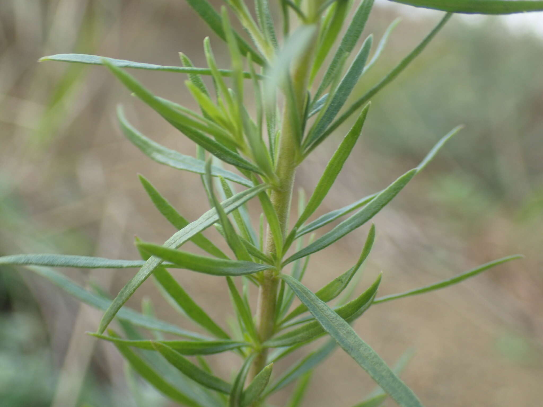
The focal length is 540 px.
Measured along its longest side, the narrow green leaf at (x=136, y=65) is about 0.040 m.
